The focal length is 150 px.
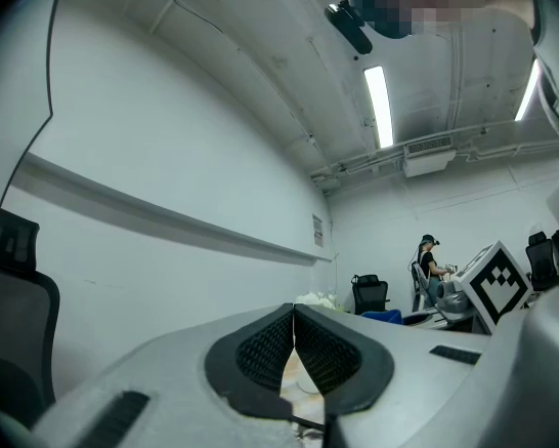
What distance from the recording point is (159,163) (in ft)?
2.611

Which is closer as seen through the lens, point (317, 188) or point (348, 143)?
point (348, 143)

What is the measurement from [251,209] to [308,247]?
3.432 ft

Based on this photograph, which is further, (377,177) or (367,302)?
(377,177)

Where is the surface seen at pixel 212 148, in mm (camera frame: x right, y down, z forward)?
(-551, -616, 1144)

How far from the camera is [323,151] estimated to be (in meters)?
2.240

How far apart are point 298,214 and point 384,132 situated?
152.0 centimetres

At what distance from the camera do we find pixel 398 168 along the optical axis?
2.293m

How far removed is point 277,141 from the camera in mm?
2037

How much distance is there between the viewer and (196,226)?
106.0 centimetres

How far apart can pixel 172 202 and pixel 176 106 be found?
79.4 centimetres

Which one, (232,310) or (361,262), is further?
(361,262)

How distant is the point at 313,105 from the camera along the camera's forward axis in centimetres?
169.1

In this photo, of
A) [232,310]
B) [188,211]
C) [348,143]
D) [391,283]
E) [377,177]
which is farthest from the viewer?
[377,177]

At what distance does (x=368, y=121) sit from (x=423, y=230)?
1.842 metres

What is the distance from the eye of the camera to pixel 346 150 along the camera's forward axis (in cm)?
230.4

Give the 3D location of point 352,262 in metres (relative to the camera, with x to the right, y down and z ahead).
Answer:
(1.252, 0.671, 2.421)

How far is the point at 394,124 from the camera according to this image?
5.602 feet

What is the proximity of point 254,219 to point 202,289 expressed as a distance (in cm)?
70.7

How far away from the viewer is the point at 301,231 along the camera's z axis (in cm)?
200.0

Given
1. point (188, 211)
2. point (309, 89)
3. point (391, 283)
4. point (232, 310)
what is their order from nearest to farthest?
point (188, 211), point (232, 310), point (309, 89), point (391, 283)

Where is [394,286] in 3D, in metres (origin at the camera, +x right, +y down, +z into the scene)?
(1.750, 0.960, 1.890)

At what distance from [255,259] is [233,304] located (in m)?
0.461
